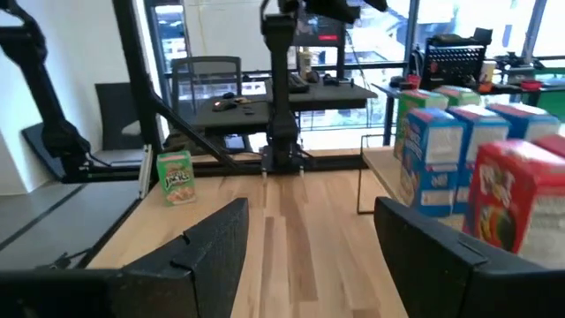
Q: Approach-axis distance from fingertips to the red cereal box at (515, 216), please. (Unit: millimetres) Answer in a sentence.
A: The red cereal box at (515, 216) is 86 mm ahead.
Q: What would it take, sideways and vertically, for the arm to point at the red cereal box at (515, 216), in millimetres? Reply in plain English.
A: 157 mm right and 57 mm down to line up with the red cereal box at (515, 216).
